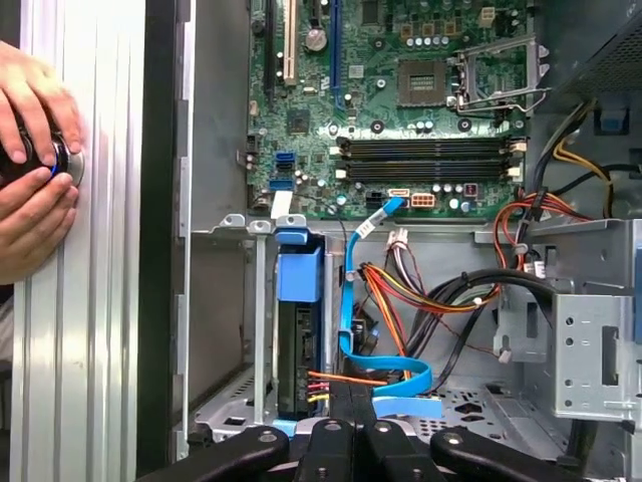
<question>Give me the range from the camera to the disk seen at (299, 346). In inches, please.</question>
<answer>Roughly 8.8 inches.</answer>
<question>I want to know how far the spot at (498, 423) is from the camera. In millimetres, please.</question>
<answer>Roughly 281 millimetres.</answer>
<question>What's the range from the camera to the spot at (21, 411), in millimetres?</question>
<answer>Roughly 426 millimetres.</answer>
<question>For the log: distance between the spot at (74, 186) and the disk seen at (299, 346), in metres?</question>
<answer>Roughly 0.338 metres.</answer>
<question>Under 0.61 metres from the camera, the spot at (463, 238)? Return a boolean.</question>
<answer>True</answer>
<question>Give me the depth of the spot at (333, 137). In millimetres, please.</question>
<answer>Roughly 360 millimetres.</answer>
